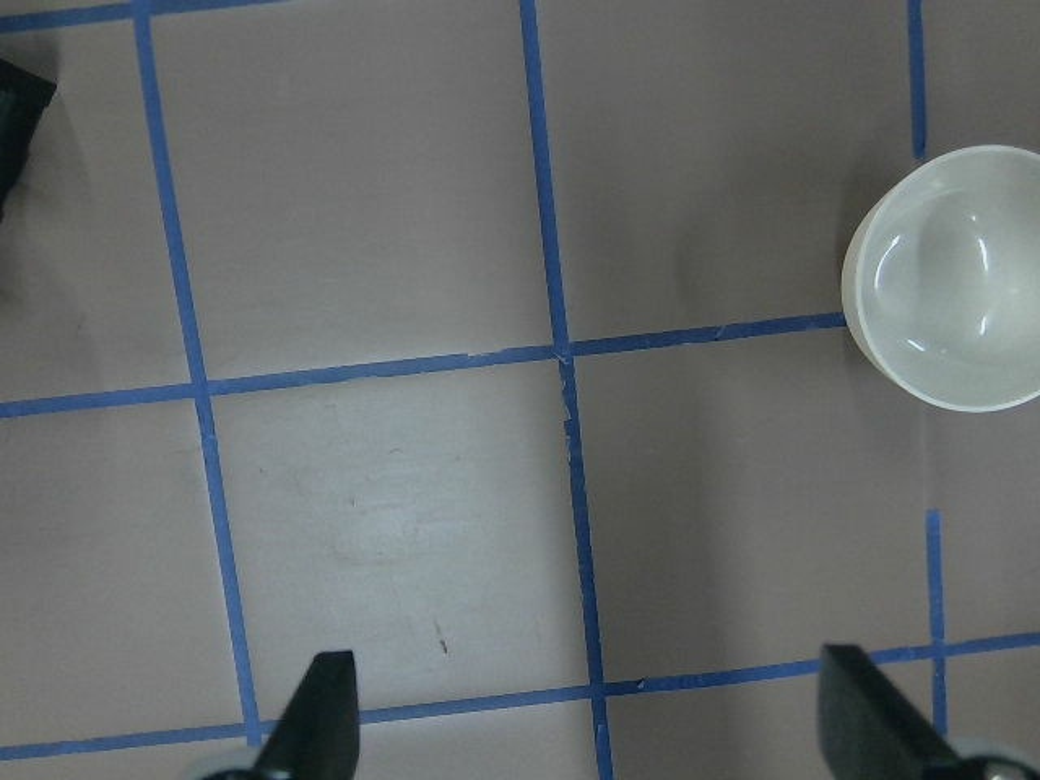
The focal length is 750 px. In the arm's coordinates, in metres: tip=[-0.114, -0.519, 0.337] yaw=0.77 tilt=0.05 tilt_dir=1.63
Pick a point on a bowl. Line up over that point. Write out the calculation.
Bowl: at (940, 275)
Where the gripper would land: (531, 439)
Offset right in the image ≈ 0.268 m
Offset up in the image ≈ 0.104 m
Image right, in the arm's axes = (cos(yaw), sin(yaw)) = (cos(0.77), sin(0.77)) = (0.718, 0.696)
Image up, in the arm's axes = (-sin(yaw), cos(yaw)) = (-0.696, 0.718)
Move = offset right × image right + offset up × image up = 0.268 × (0.718, 0.696) + 0.104 × (-0.696, 0.718) = (0.120, 0.261) m
New position = tip + move = (-0.114, -0.519) + (0.120, 0.261) = (0.006, -0.258) m
Distance to move = √(0.120² + 0.261²) = 0.287 m
Lined up already (within 0.02 m)? 0.287 ≥ 0.02, so no
